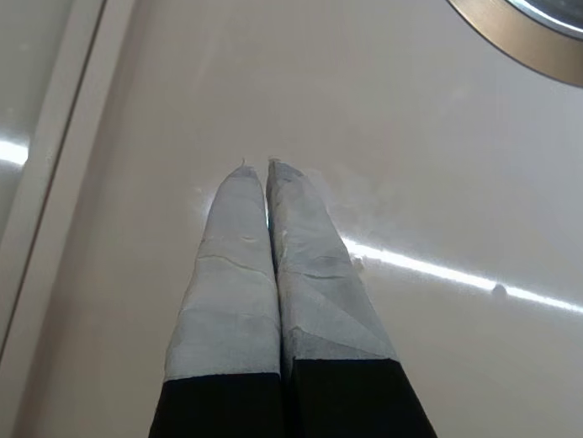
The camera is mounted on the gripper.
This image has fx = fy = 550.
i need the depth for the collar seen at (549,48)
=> It's 40.0 cm away.
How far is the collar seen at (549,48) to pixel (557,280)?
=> About 15.9 cm.
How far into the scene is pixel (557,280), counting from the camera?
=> Around 37.7 cm.
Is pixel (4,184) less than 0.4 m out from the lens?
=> Yes.
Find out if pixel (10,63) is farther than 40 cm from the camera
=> No.
